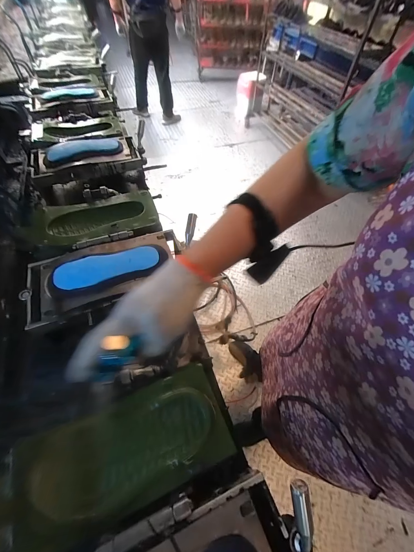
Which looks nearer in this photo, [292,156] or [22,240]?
[292,156]

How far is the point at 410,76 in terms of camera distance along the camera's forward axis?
7.09 inches

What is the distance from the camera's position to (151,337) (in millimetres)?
249

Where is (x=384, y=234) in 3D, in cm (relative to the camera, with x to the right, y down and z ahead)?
(13.8, -3.2, 18.5)

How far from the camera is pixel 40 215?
0.707 meters

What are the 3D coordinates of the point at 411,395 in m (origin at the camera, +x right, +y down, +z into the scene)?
(0.146, 0.085, 0.170)

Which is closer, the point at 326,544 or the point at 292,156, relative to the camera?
the point at 292,156

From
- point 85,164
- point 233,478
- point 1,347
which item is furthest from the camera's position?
point 85,164

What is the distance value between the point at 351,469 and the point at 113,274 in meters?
0.550

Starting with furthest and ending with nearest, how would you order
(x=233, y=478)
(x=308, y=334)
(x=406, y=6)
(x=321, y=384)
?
(x=406, y=6) → (x=233, y=478) → (x=308, y=334) → (x=321, y=384)

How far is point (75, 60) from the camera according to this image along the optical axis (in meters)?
1.833

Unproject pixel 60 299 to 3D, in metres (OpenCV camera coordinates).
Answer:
(-0.343, 0.056, 0.556)

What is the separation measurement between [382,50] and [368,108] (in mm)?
2410

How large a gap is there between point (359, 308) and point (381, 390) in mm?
70

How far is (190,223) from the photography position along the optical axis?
648 millimetres

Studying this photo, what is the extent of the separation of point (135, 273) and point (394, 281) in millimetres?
529

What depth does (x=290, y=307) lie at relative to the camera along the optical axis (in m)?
1.501

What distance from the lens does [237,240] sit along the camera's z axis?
286 millimetres

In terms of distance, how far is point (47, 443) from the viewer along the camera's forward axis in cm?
40.8

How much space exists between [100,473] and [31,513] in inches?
4.11

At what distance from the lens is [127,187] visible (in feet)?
3.600

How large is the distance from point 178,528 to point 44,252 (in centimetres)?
67.7
